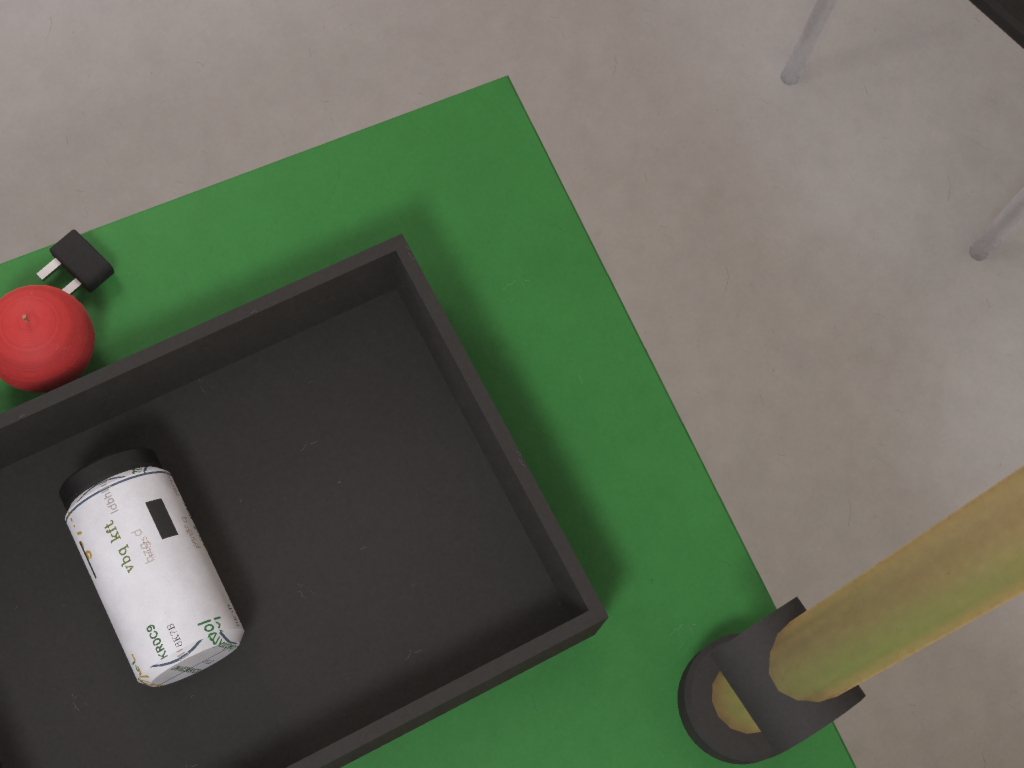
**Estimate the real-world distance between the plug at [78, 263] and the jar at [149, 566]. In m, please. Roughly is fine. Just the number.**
0.25

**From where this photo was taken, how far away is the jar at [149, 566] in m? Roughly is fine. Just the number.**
0.98

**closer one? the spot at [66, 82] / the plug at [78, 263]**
plug at [78, 263]

